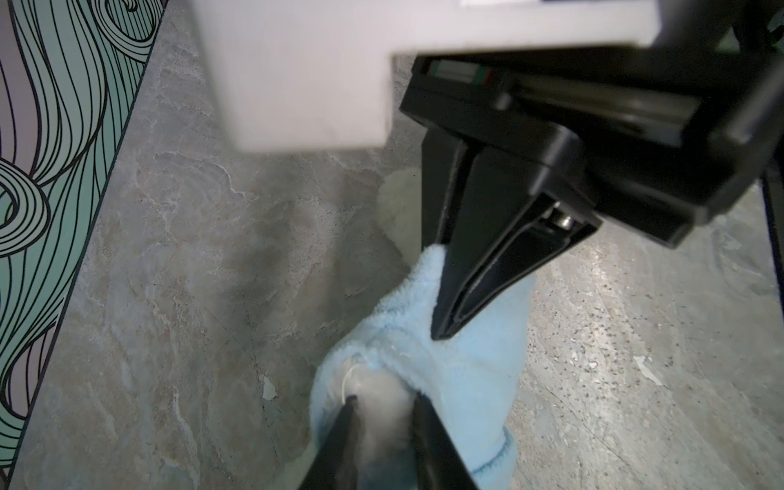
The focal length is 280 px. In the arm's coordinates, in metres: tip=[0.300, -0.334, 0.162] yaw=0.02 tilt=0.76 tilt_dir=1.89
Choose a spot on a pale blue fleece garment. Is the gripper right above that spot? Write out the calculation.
Pale blue fleece garment: pixel (464, 370)
Where the gripper would land: (383, 411)
Gap right in the picture: about 0.027 m
Gap up in the picture: about 0.009 m
Picture right, in the arm's axes = (cos(yaw), sin(yaw)) = (cos(0.02), sin(0.02)) = (1.000, 0.020)
Picture up, in the arm's axes = (-sin(yaw), cos(yaw)) = (-0.020, 1.000)
Move = gap right * picture right + gap up * picture up = 0.027 * (1.000, 0.020) + 0.009 * (-0.020, 1.000) = (0.027, 0.010) m
Target = tip + move = (0.300, -0.334) + (0.027, 0.010) = (0.327, -0.324) m
Distance to move = sqrt(0.027^2 + 0.010^2) = 0.029 m
Lined up (within 0.02 m)? 0.029 >= 0.02, so no
